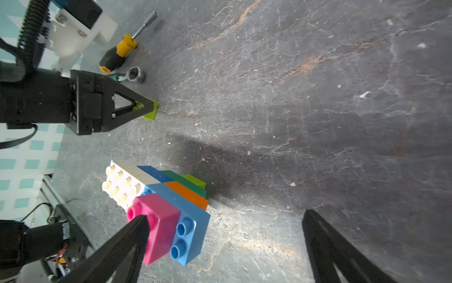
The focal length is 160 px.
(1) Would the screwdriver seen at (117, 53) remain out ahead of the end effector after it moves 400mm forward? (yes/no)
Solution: No
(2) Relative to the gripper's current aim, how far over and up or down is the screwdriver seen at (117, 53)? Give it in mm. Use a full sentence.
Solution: In the wrist camera view, aligning the jaws with the screwdriver seen at (117, 53) takes a move of 233mm to the left and 84mm up.
